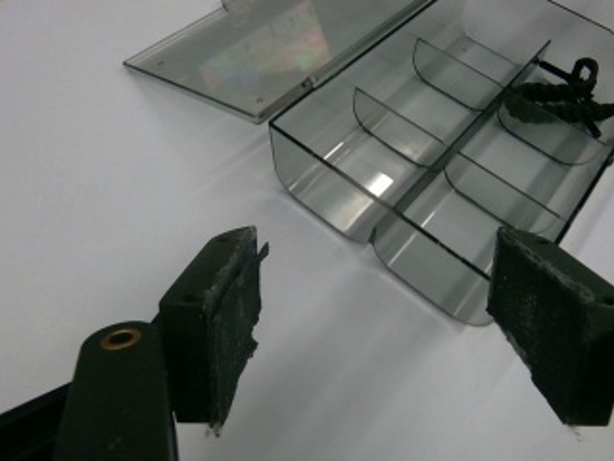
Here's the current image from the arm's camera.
Is the spot at (10, 183) farther from the camera than the spot at (405, 321)?
Yep.
depth of the spot at (463, 292)
I need it in m. Leave out the unit.
0.159
Length of the straight line joining the spot at (10, 183) and the spot at (463, 292) in m? Leave out the unit.
0.219
Checking: how far is the spot at (93, 246) from the spot at (355, 337) in m? Leave out the unit.
0.126
If I'm looking through this camera, how far away is the spot at (210, 375) in m? Leave out the unit.
0.070
Check whether the distance from the camera to the spot at (355, 337) exceeds 0.12 meters.
Yep.
How far back from the lens is the spot at (66, 24) in m? Leave out the unit.
0.277
